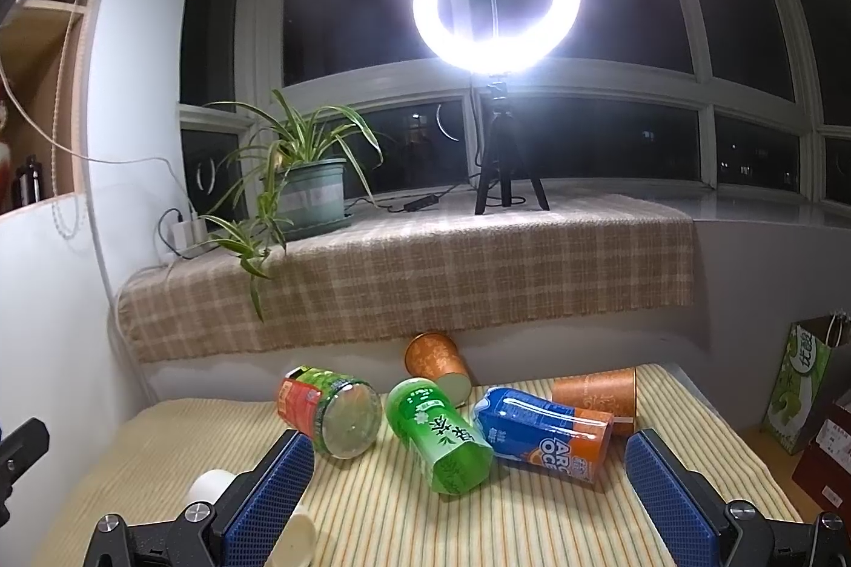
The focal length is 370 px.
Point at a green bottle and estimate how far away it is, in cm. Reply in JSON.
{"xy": [454, 452], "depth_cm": 28.6}
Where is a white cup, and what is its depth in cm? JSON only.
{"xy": [289, 559], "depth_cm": 21.4}
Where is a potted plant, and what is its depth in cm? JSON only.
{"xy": [300, 165], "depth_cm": 48.5}
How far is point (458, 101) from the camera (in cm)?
102.8
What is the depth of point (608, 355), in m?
0.507
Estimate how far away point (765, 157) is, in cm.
108.3
